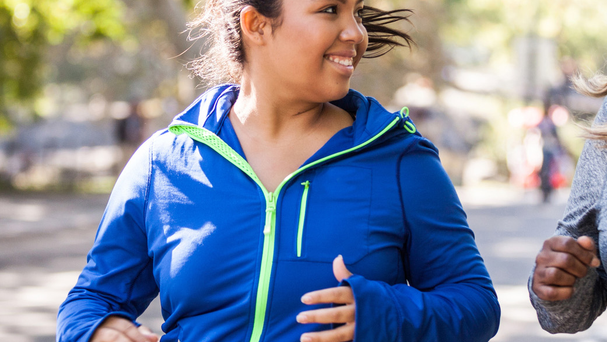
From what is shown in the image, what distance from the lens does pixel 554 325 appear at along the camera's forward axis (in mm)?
2469

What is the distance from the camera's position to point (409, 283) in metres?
2.52

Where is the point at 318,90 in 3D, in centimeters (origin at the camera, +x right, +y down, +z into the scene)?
(3, -18, 251)

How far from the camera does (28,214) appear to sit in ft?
63.2

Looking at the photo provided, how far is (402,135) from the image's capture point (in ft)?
8.16

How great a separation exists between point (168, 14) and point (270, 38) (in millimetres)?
15329

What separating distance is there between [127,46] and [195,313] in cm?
4663

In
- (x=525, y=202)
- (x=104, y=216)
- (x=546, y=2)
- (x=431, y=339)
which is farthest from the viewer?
(x=546, y=2)

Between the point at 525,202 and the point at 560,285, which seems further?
the point at 525,202

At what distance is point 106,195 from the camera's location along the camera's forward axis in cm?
2450

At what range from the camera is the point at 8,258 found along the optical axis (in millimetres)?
13267

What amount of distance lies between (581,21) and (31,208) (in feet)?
125

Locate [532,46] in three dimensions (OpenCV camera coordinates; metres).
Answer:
(6.54, -3.56, 31.96)

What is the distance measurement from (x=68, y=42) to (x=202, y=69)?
4406 centimetres

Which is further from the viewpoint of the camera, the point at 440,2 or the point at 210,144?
the point at 440,2

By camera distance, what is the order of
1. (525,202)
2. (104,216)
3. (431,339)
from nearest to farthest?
(431,339)
(104,216)
(525,202)

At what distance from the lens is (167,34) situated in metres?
19.2

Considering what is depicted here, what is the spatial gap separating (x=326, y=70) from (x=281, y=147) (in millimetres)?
203

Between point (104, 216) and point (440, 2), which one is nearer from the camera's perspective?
point (104, 216)

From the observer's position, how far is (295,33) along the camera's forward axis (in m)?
2.51

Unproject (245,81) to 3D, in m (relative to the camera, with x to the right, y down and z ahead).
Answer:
(-0.14, -0.21, 2.69)

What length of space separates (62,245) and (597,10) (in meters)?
43.1

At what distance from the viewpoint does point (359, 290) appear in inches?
84.6
